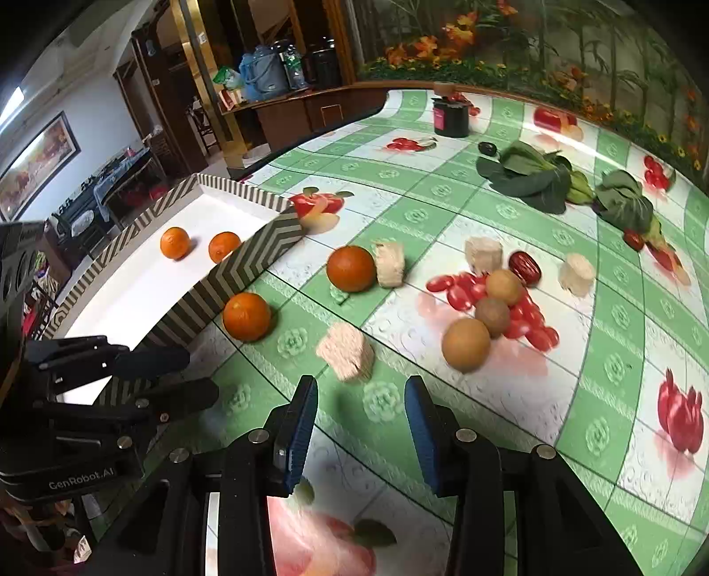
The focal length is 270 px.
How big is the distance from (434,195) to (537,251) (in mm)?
112

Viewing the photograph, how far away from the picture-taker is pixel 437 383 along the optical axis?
14.0 cm

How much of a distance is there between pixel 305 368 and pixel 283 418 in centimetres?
7.2

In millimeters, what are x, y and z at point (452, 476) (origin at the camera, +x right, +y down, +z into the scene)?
(26, 44, 62)

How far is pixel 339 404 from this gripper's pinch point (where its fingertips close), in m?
0.021

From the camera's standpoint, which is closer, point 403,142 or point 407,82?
point 403,142

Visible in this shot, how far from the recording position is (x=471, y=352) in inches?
4.96

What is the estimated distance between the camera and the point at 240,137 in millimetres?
1599

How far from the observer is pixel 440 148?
31.3 cm

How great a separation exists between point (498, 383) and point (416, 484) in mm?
69

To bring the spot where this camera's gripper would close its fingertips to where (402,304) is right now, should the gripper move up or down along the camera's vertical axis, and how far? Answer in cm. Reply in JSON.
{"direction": "up", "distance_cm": 4.3}

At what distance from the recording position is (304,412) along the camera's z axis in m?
0.092

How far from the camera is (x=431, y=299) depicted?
0.565ft

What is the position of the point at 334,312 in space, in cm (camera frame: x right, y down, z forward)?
(-1.5, -0.2, 17.9)

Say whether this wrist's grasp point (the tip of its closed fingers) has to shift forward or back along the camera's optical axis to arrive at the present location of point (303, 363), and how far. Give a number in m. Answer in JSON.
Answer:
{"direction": "forward", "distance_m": 0.031}

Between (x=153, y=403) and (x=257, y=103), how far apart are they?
172.5cm

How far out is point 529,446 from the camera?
4.32 inches

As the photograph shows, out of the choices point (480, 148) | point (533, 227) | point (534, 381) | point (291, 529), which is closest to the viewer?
point (291, 529)

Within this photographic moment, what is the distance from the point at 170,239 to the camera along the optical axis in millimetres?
225

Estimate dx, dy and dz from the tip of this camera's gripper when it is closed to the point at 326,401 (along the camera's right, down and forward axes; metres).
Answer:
(-0.018, 0.011, 0.015)

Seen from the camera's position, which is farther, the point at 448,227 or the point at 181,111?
the point at 181,111

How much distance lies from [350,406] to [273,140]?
174.1 centimetres

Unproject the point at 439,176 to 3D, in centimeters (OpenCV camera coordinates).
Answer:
(9.1, -15.2, 26.3)

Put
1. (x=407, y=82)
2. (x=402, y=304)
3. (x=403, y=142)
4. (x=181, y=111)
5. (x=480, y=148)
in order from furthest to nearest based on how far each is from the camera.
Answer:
(x=181, y=111), (x=407, y=82), (x=403, y=142), (x=480, y=148), (x=402, y=304)

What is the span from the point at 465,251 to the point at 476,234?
0.037 metres

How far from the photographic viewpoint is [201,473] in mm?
62

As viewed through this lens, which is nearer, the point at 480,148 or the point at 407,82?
the point at 480,148
